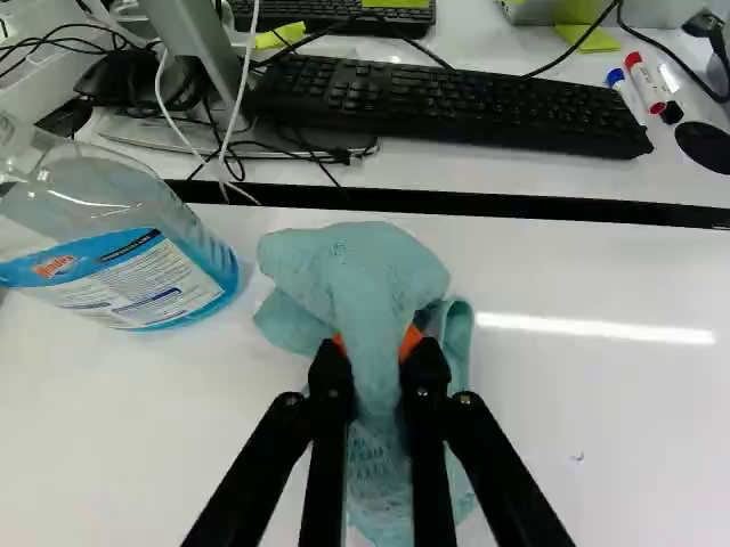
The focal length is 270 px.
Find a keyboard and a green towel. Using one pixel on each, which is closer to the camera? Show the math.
Keyboard: at (457, 103), depth ≈ 30.3 cm
Green towel: at (353, 267), depth ≈ 12.9 cm
Comparison: 12.9 < 30.3
Closer to the camera: green towel
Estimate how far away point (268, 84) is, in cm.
31.1
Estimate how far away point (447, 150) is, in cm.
31.6
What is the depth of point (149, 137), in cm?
31.9
